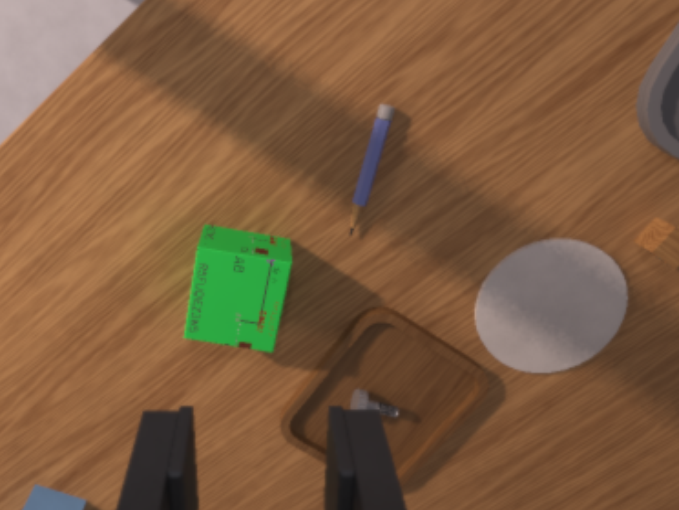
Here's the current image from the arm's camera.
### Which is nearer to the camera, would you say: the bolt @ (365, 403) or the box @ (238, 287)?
The box.

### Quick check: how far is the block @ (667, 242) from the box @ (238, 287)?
27.6 cm.

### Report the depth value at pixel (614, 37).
38.0 cm.

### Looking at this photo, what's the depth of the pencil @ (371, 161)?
38.2 cm.

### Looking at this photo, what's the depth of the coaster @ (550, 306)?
44.2 cm.

